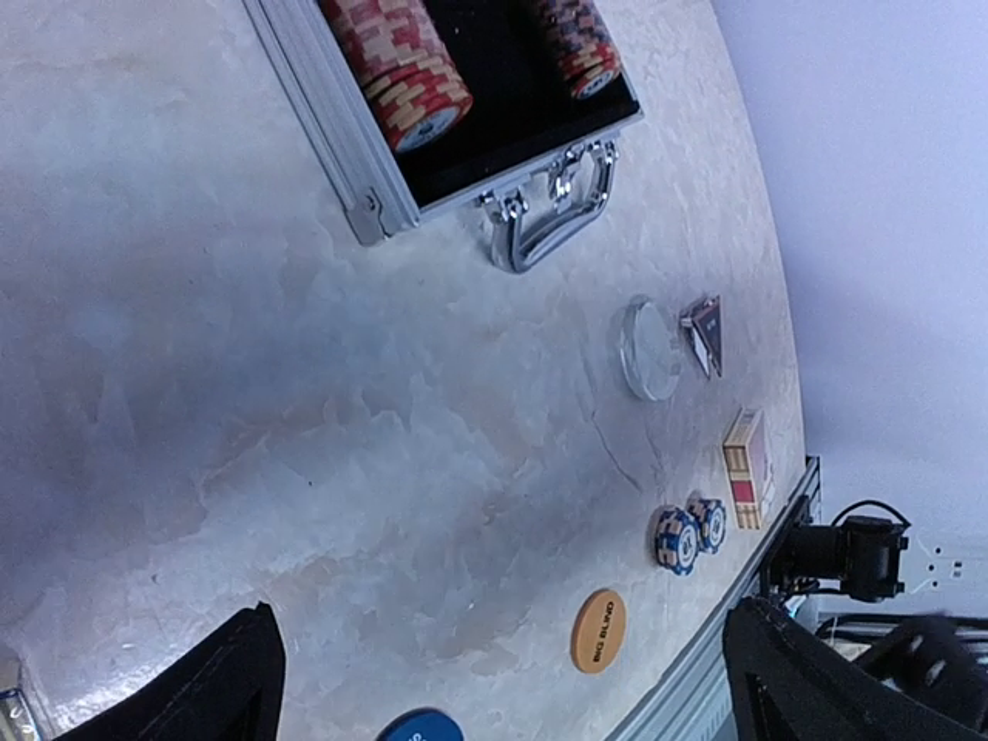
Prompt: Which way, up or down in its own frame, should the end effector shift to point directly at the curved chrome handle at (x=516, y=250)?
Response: up

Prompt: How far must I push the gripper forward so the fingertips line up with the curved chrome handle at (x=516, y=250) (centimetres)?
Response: 15.9 centimetres

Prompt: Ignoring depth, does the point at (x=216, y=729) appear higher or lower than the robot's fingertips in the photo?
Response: lower

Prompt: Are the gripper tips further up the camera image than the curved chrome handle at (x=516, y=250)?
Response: no

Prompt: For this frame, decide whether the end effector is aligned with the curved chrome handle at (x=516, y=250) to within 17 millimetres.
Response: no

